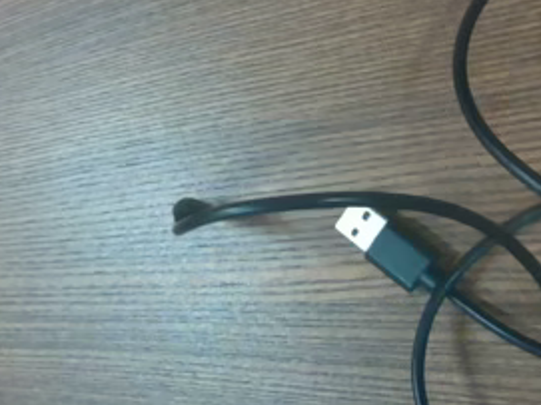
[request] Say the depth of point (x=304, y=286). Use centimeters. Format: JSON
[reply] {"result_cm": 20.2}
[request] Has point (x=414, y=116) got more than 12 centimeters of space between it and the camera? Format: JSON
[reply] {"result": true}
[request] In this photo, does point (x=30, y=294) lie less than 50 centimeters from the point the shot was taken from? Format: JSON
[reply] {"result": true}
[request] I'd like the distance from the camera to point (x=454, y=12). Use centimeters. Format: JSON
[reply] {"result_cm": 18.7}
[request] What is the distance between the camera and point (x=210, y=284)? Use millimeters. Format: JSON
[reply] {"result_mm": 219}
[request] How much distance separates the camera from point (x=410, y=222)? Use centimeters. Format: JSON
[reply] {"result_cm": 18.8}
